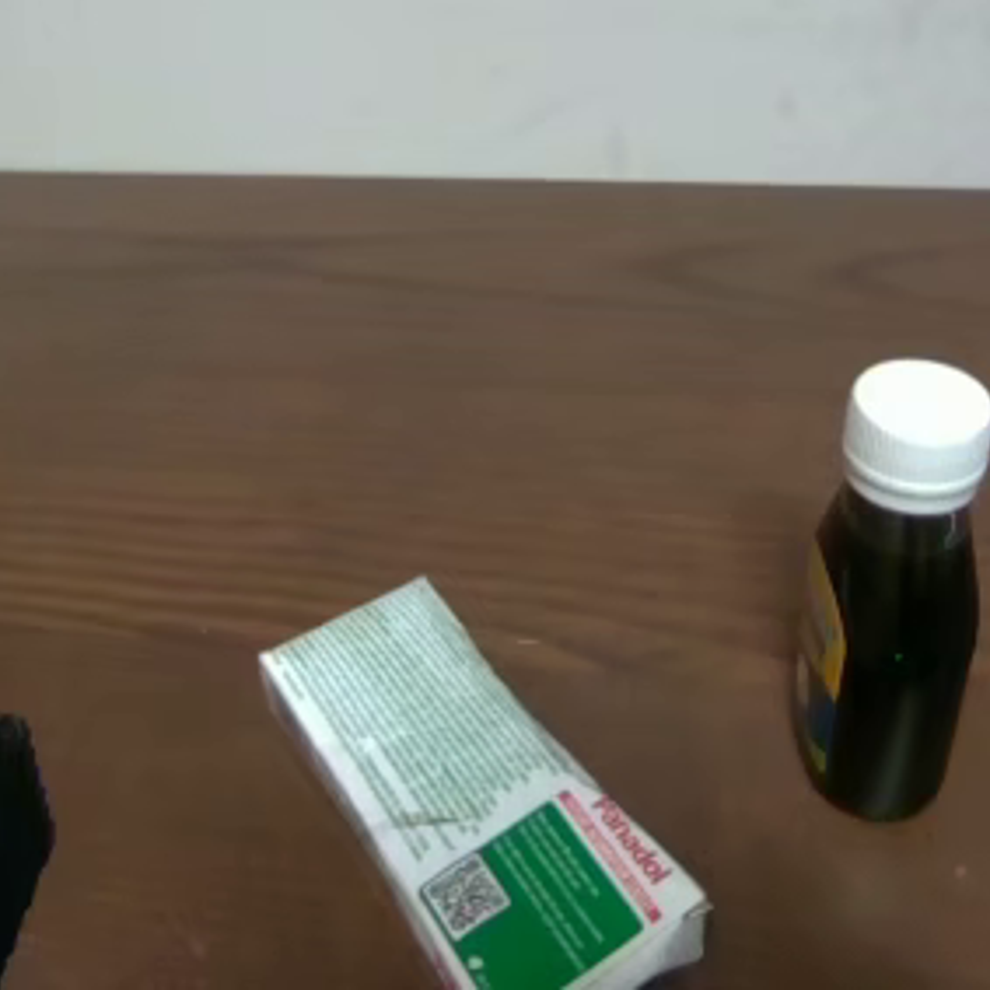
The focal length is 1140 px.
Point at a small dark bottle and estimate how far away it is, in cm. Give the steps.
Pixel: (890, 599)
Endpoints: (809, 577), (979, 602)
Size in the image = √((979 − 809)² + (602 − 577)²) = 172 px
Real size ≈ 3.6 cm
Depth = focal length × real size ÷ size in the image = 1140 × 3.6 ÷ 172 = 23.9 cm
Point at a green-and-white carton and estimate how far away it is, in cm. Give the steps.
Pixel: (550, 904)
Endpoints: (382, 868), (566, 753)
Size in the image = √((566 − 382)² + (868 − 753)²) = 217 px
Real size ≈ 4.6 cm
Depth = focal length × real size ÷ size in the image = 1140 × 4.6 ÷ 217 = 24.2 cm
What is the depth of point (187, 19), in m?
0.59
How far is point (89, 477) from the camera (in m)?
0.41
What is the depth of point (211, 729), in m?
0.31
